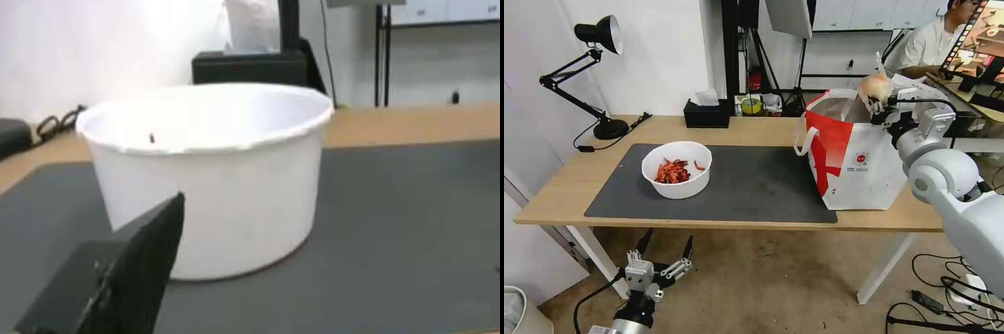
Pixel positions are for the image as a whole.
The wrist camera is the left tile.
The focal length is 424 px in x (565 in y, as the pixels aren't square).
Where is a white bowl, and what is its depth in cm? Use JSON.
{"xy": [209, 173], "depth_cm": 30.9}
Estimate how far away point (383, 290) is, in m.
0.341
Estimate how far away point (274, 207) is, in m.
0.348
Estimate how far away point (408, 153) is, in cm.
62.8
